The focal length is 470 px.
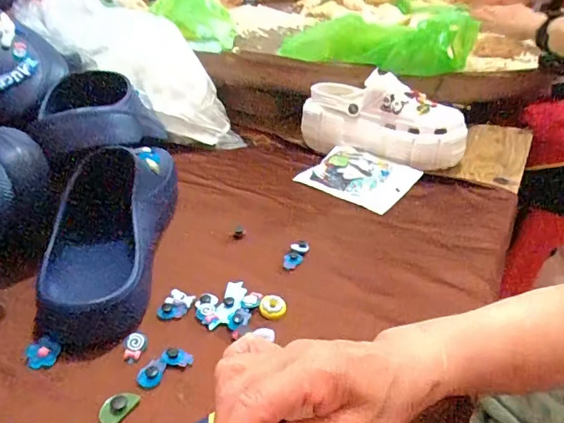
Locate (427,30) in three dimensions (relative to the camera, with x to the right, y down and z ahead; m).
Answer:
(0.223, -0.279, 0.722)

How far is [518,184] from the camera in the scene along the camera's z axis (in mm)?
651

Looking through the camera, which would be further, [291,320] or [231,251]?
[231,251]

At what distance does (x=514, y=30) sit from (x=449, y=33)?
0.921 feet

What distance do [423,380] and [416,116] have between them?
0.480m

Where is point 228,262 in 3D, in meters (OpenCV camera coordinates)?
(-0.056, 0.054, 0.496)

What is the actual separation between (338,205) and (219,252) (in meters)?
0.175

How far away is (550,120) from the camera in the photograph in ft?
2.730

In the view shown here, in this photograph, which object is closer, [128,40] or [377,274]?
[377,274]

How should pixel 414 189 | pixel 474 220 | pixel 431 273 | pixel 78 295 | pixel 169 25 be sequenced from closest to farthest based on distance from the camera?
1. pixel 78 295
2. pixel 431 273
3. pixel 474 220
4. pixel 414 189
5. pixel 169 25

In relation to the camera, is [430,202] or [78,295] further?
[430,202]

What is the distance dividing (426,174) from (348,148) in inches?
4.71

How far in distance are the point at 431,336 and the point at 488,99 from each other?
26.31 inches

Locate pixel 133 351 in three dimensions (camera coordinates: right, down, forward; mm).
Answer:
(-123, 115, 388)

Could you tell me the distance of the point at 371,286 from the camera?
46.0 cm

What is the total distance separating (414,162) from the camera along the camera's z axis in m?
0.677

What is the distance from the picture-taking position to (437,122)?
2.183ft

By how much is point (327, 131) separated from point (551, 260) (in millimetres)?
582

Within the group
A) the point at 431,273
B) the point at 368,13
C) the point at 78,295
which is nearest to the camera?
the point at 78,295

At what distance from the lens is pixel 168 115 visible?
2.333 feet

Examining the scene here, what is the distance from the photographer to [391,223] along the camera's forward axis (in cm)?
57.0

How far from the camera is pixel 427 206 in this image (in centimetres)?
60.1

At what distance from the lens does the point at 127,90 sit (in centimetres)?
56.8
